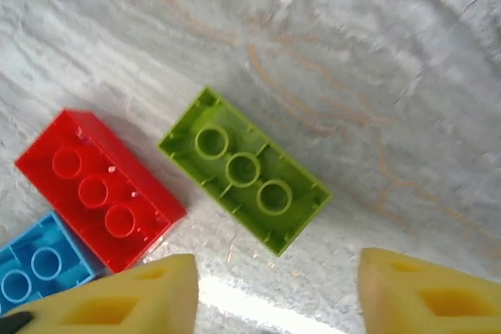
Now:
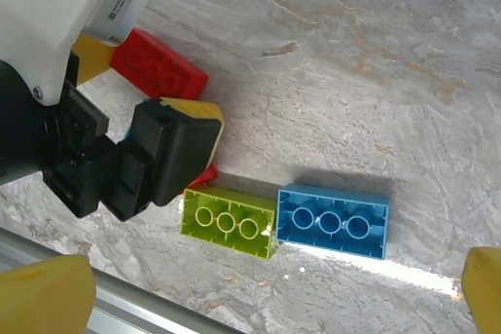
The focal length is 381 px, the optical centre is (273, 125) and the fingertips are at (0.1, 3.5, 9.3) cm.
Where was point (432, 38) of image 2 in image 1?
[483, 181]
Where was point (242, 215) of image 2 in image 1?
out of view
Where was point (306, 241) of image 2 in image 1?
out of view
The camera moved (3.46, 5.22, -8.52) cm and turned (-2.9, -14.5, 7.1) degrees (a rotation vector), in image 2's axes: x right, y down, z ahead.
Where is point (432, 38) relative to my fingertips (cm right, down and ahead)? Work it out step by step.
Same point in image 1: (483, 181)
Lens distortion: small
Corrected for the turn = (483, 181) rotated by (2.9, 14.5, -7.1) degrees = (637, 132)
Shift in x = 637 - 432 = 205 px
Pixels from centre = 637 - 273 = 364 px
Depth = (focal length * move right - pixels from centre * move ahead) / shift = (381 * 3.46 - 364 * (-8.52)) / 205 = (1318.26 - (-3101.28)) / 205 = 4419.54 / 205 = 21.6 cm
Right of the camera = (x - centre x) * depth / focal length = (432 - 273) * 21.6 / 381 = 9.0 cm
Down from the camera = (y - centre y) * depth / focal length = (38 - 125) * 21.6 / 381 = -4.9 cm
From the fingertips = (right, down, depth) - fingertips = (9.0, -4.9, 21.6) - (0.1, 3.5, 9.3) = (8.9, -8.4, 12.3) cm
Between the fingers? no
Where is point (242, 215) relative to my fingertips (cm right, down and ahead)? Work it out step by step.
Same point in image 1: out of view, so can't triangulate
Depth ~ 24.4 cm
Right of the camera = (x - centre x) * depth / focal length = (242 - 273) * 24.4 / 381 = -2.0 cm
Down from the camera = (y - centre y) * depth / focal length = (215 - 125) * 24.4 / 381 = 5.8 cm
From the fingertips = (right, down, depth) - fingertips = (-2.0, 5.8, 24.4) - (0.1, 3.5, 9.3) = (-2.1, 2.3, 15.1) cm
Between the fingers? no
